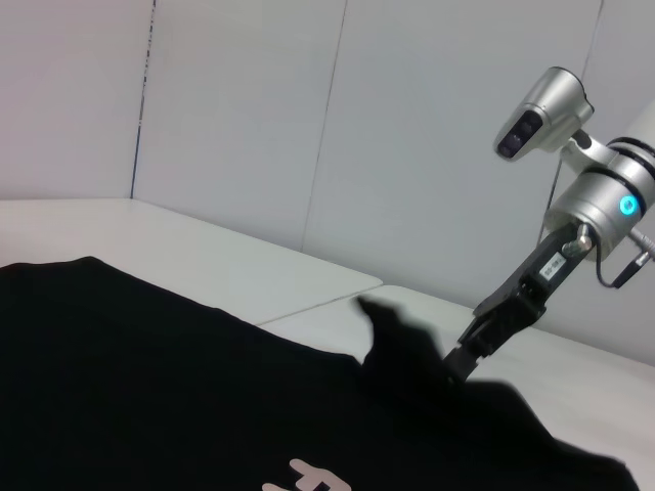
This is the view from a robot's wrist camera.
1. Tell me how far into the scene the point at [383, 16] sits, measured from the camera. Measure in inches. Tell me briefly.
Maybe 37.3 inches.
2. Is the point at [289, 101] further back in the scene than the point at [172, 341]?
yes
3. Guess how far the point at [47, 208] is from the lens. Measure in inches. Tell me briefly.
About 39.4 inches from the camera.
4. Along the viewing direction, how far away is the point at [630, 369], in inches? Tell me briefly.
Its depth is about 30.6 inches.
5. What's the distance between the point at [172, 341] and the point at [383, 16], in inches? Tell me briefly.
roughly 24.2 inches
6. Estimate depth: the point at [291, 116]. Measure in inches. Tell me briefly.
Looks like 40.8 inches.
